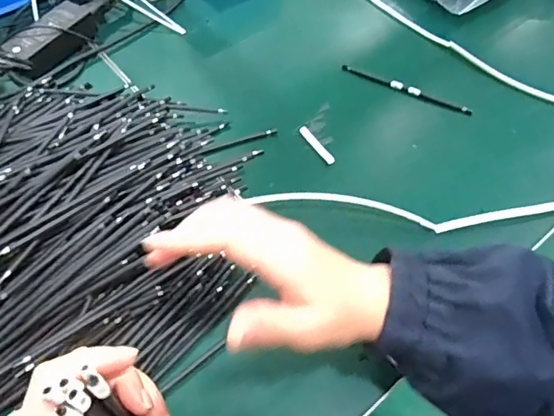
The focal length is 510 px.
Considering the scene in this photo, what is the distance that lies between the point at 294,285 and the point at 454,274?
117 millimetres

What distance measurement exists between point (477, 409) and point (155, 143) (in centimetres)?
32.9

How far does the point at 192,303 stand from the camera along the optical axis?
41.7 centimetres

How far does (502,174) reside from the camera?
1.911 ft

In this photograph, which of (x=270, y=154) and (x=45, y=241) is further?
(x=270, y=154)

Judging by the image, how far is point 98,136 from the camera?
43.3 cm

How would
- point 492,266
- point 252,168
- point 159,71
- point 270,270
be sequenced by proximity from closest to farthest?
point 270,270
point 492,266
point 252,168
point 159,71

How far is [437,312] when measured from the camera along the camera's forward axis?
1.049 ft

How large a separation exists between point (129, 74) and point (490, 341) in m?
0.485

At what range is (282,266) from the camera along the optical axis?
11.34 inches

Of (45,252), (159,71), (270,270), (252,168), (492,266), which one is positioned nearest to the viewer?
(270,270)

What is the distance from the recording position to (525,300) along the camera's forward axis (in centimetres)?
31.9

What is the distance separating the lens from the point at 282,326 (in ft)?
0.881

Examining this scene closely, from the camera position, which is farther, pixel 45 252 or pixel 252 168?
pixel 252 168

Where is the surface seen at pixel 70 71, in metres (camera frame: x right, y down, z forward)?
(-0.248, -0.164, 0.606)

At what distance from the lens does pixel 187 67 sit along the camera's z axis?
23.73 inches

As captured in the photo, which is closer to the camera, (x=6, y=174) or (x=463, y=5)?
(x=6, y=174)

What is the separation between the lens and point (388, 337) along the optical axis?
324 millimetres

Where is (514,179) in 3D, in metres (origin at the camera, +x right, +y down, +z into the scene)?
(0.279, -0.034, 0.584)

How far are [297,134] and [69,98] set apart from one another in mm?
246

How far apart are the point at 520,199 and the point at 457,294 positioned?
325 millimetres

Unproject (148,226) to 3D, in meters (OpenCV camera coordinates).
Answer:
(-0.100, 0.014, 0.396)
